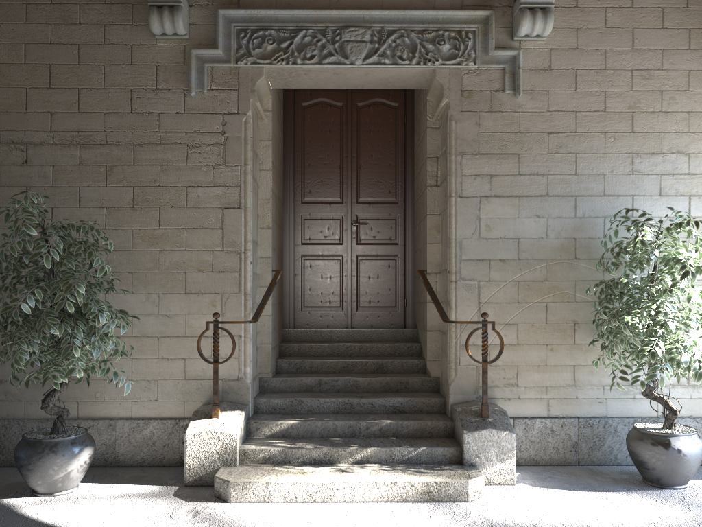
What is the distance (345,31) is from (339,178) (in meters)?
1.41

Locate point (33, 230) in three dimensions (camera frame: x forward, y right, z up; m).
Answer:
(2.97, -1.55, 0.30)

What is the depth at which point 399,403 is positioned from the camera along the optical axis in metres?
3.99

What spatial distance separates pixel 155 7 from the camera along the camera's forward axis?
12.1 feet

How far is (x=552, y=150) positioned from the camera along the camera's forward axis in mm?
3887

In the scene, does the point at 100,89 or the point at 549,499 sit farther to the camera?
the point at 100,89

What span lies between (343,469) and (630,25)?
130 inches

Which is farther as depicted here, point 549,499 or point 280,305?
point 280,305

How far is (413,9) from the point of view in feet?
12.6

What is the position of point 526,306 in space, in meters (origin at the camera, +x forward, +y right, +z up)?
(3.88, 1.12, -0.09)

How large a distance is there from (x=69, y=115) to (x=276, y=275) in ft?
5.43

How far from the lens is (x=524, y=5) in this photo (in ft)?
12.2

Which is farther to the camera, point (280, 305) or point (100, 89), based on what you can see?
point (280, 305)

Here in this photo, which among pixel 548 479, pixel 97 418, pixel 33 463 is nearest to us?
pixel 33 463

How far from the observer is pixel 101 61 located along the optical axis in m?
3.86

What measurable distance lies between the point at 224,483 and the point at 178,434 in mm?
778

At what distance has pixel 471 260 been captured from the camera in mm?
3880

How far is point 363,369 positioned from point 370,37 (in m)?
2.28

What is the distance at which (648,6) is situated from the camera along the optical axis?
390 centimetres

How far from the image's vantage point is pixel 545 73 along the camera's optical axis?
3.89 metres

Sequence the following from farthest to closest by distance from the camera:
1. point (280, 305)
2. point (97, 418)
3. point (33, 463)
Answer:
1. point (280, 305)
2. point (97, 418)
3. point (33, 463)

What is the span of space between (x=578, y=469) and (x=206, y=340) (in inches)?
97.0

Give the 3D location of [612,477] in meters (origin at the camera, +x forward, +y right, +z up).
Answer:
(3.60, 1.55, -1.10)
